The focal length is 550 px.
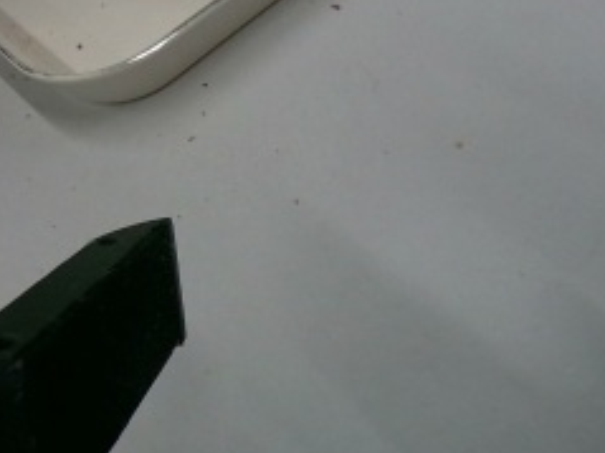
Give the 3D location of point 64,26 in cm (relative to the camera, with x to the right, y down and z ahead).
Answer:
(-8.2, -7.0, 20.3)

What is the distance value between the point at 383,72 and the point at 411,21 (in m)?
0.024

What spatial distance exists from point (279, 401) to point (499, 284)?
0.056m

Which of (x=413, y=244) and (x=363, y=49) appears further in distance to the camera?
(x=363, y=49)

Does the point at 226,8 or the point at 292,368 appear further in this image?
the point at 226,8

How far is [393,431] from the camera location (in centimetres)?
11.4

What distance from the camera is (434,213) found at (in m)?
0.136

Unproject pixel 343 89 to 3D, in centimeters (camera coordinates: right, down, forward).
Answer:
(1.2, -4.1, 16.3)

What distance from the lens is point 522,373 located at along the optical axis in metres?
0.113

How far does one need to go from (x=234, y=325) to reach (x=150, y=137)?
0.068m

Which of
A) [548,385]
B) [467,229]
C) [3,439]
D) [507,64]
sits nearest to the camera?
[3,439]

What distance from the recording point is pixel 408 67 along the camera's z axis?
162 mm

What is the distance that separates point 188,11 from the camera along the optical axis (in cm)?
19.2

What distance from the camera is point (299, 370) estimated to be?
0.411ft

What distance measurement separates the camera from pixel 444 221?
13.4cm

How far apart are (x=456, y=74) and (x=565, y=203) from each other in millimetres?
52

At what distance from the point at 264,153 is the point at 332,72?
35 millimetres

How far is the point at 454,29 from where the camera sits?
0.166 metres

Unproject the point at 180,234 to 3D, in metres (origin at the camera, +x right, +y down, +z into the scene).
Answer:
(-0.031, 0.002, 0.151)

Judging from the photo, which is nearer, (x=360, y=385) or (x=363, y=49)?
(x=360, y=385)

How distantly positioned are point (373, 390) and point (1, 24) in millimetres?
187

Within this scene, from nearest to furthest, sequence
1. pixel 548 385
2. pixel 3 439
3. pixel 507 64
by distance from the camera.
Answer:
pixel 3 439
pixel 548 385
pixel 507 64

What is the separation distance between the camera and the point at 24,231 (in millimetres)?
164
